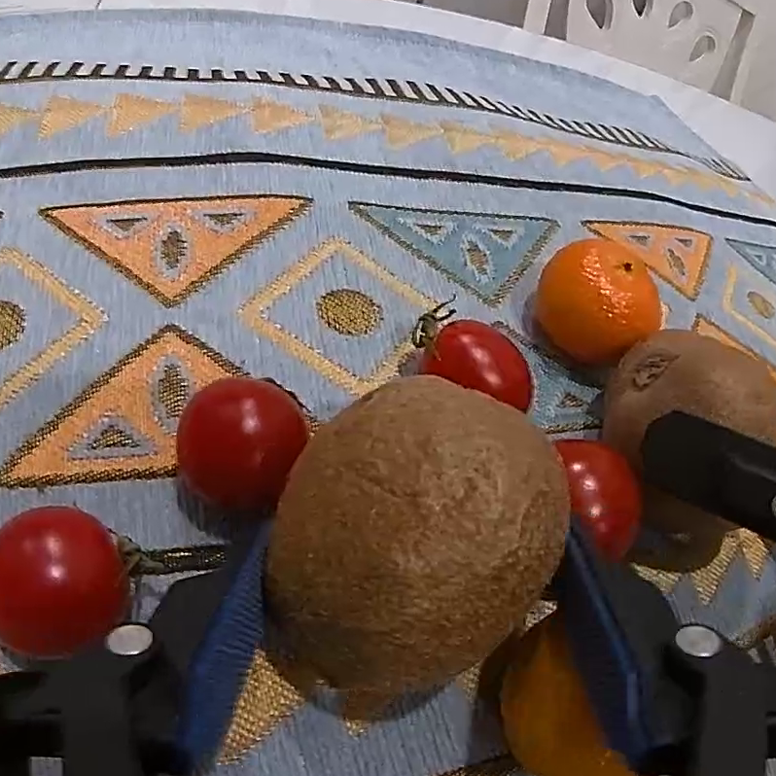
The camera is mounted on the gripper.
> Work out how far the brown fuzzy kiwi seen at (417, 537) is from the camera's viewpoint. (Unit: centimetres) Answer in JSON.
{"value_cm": 8.9}
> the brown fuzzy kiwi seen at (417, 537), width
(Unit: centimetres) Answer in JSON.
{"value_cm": 4.7}
